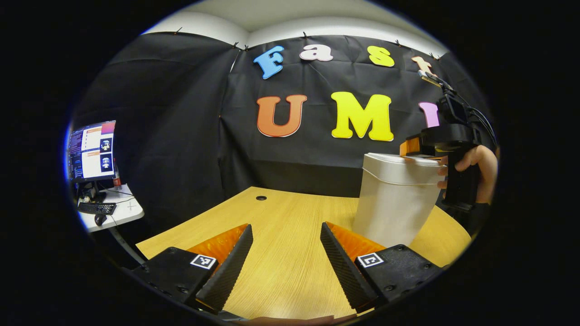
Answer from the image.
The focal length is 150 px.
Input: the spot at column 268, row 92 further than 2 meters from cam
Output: No
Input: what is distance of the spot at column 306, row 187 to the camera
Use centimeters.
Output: The camera is 77.3 centimeters from the spot at column 306, row 187.
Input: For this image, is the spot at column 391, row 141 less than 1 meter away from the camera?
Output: Yes
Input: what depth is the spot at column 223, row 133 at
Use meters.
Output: Roughly 0.817 meters.
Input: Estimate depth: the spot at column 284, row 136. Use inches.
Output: Roughly 30.1 inches from the viewpoint.
